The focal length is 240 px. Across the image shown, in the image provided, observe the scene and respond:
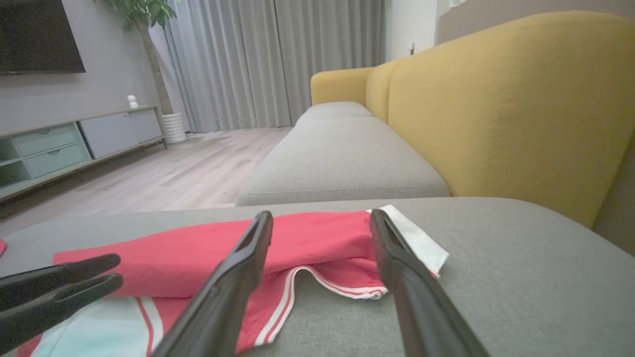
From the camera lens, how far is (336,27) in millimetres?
3266

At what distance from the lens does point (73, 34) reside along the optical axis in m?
2.11

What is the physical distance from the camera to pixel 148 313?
0.778 ft

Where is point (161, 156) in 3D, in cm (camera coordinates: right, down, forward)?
(-168.3, -45.0, 260.9)

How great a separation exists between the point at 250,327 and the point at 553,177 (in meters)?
0.65

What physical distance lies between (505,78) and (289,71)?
11.640 ft

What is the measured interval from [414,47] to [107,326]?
2471mm

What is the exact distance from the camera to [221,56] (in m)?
3.49

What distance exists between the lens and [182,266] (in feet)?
0.81

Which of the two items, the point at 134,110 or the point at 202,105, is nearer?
the point at 134,110

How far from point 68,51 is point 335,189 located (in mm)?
2940

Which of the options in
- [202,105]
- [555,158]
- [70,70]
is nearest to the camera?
[555,158]

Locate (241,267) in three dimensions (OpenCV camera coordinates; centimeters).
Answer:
(-2.6, 2.3, 8.2)

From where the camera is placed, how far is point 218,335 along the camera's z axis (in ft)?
0.21

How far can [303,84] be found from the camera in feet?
11.77

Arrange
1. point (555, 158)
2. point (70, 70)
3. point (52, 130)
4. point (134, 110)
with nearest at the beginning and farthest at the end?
1. point (555, 158)
2. point (52, 130)
3. point (70, 70)
4. point (134, 110)

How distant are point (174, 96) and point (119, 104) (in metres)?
1.04

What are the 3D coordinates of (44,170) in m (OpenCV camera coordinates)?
(-1.955, -0.203, 1.654)

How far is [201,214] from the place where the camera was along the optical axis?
0.45 m

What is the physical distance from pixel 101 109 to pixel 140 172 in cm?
97.0

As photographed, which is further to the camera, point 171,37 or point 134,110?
point 171,37

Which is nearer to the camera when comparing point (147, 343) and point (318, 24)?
point (147, 343)

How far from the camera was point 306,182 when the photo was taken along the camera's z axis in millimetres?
632
